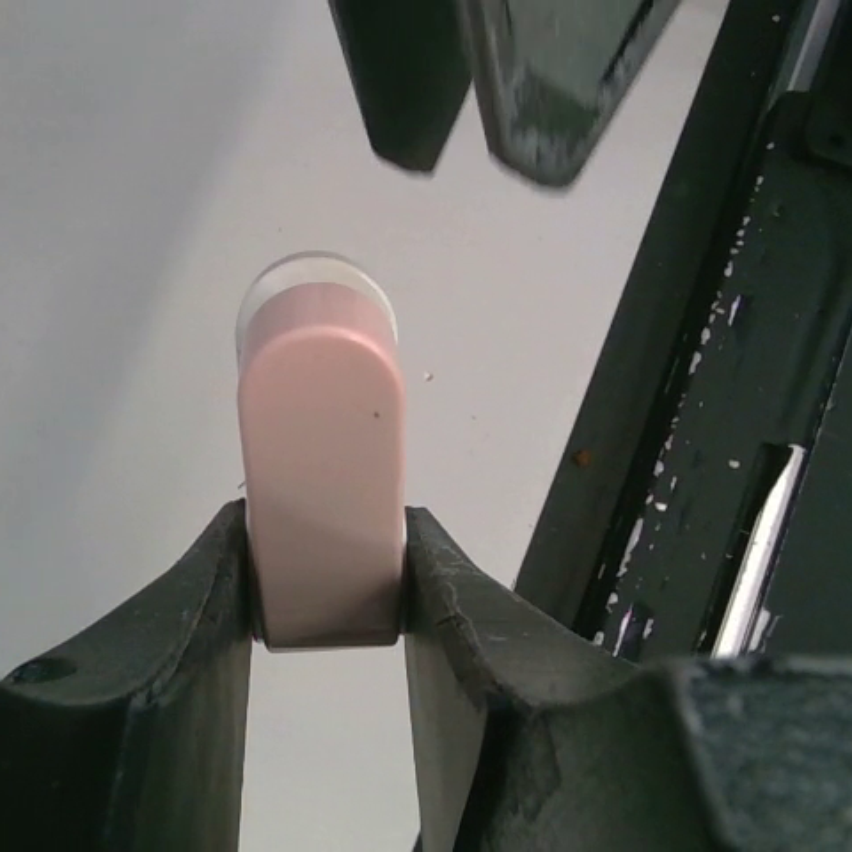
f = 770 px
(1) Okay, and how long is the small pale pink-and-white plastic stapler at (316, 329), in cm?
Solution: Around 6.0 centimetres, longest side.
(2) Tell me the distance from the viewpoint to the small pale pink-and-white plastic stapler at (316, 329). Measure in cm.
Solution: 9.7 centimetres or so.
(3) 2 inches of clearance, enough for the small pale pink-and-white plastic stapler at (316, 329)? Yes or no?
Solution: yes
